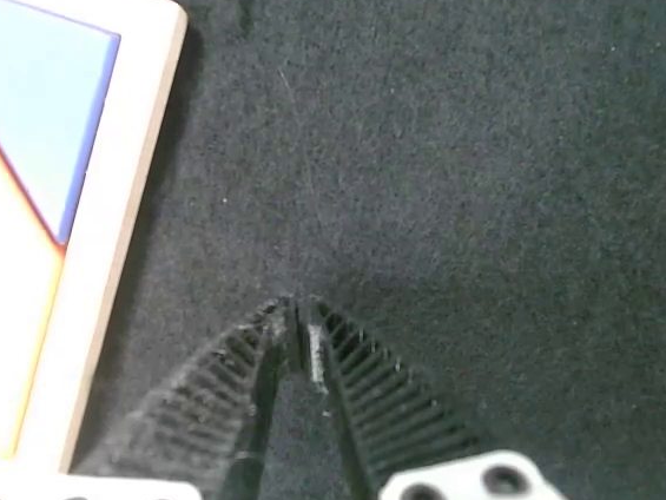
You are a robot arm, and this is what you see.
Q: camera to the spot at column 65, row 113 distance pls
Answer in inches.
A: Estimated at 5.0 in.
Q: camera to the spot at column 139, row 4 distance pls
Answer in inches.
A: Estimated at 4.9 in.
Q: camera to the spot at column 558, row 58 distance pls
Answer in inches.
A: Estimated at 5.3 in.
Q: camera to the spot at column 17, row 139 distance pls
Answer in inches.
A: Estimated at 5.0 in.
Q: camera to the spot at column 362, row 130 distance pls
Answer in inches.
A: Estimated at 5.2 in.
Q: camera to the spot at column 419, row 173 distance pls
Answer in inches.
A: Estimated at 5.3 in.
